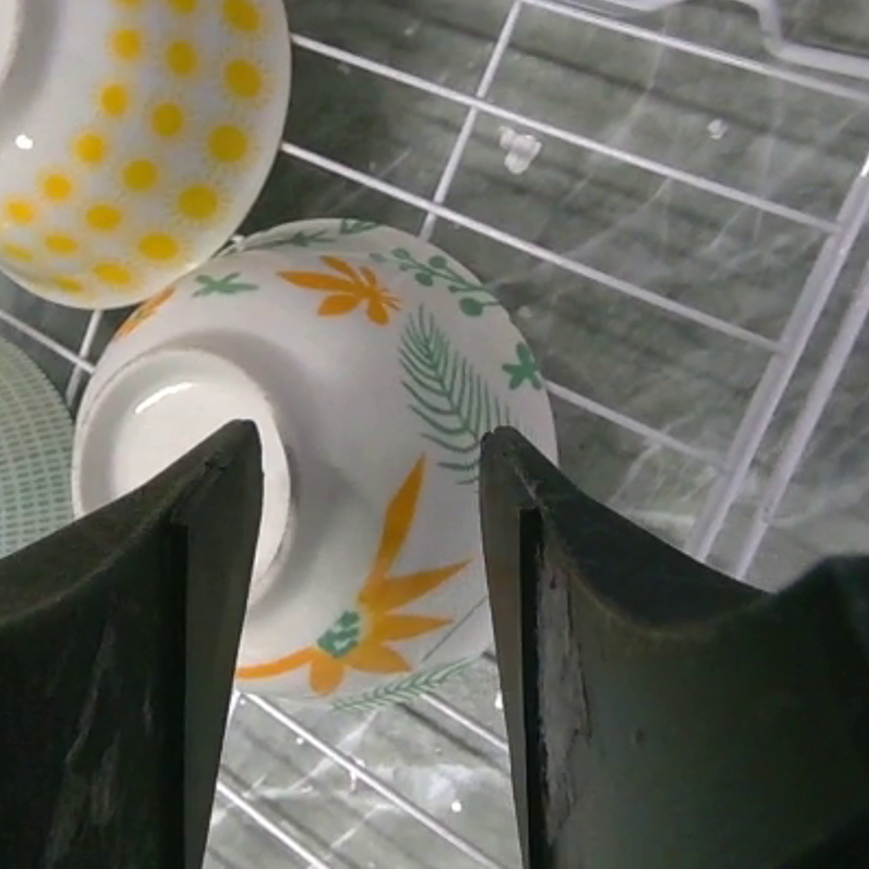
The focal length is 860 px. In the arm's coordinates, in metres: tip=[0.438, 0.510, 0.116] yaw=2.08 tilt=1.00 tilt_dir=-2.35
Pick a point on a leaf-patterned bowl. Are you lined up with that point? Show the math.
Leaf-patterned bowl: pixel (374, 361)
Spot straight below the gripper: (414, 432)
Error right in the image ≈ -0.008 m
Error up in the image ≈ 0.014 m
Image right, in the arm's axes = (cos(yaw), sin(yaw)) = (cos(2.08), sin(2.08)) = (-0.487, 0.873)
Image up, in the arm's axes = (-sin(yaw), cos(yaw)) = (-0.873, -0.487)
Move = error right × image right + error up × image up = -0.008 × (-0.487, 0.873) + 0.014 × (-0.873, -0.487) = (-0.008, -0.014) m
Target = tip + move = (0.438, 0.510) + (-0.008, -0.014) = (0.430, 0.496) m
Distance to move = √((-0.008)² + (-0.014)²) = 0.016 m
Lined up (within 0.02 m)? 0.016 < 0.02, so yes
